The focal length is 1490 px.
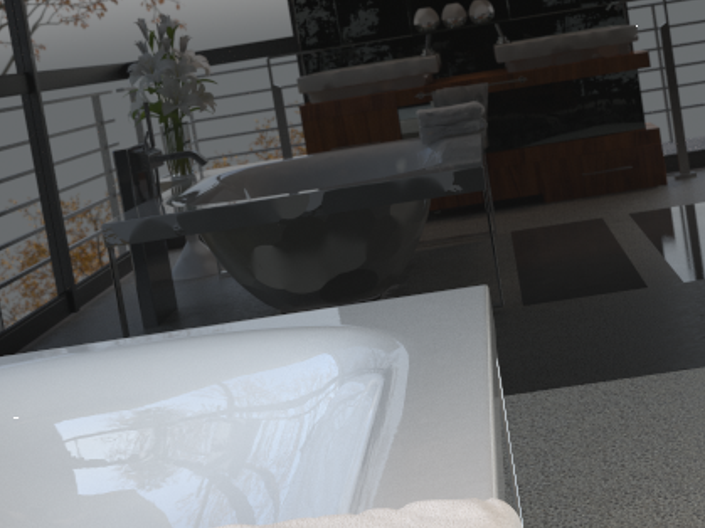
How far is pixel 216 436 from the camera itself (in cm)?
257

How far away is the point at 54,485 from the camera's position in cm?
260

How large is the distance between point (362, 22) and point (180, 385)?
1.51m

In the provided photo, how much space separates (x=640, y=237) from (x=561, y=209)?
218mm

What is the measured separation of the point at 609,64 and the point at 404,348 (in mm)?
1738

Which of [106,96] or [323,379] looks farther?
[106,96]

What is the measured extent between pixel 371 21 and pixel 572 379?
108 centimetres

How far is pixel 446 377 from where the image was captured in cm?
204

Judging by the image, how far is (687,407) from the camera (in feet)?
11.6

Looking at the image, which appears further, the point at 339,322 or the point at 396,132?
the point at 396,132

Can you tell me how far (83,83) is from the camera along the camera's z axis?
391 centimetres

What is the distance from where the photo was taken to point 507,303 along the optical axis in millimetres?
3906

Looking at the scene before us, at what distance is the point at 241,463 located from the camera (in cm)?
254

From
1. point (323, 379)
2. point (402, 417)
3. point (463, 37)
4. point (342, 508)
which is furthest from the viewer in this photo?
point (463, 37)

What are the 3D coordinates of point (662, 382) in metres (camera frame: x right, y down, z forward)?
(0.79, 0.30, 3.81)

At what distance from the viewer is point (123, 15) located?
12.7ft

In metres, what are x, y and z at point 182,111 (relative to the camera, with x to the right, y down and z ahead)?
(-0.44, -0.40, 3.90)

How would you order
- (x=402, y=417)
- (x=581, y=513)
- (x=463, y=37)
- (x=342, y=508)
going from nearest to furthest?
1. (x=342, y=508)
2. (x=402, y=417)
3. (x=581, y=513)
4. (x=463, y=37)

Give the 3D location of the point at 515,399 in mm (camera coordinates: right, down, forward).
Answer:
(425, 351, 3893)

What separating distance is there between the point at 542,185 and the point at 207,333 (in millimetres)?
1422

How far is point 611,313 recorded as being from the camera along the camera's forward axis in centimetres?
389

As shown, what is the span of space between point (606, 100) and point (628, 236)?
36cm

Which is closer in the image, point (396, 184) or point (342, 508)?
point (342, 508)
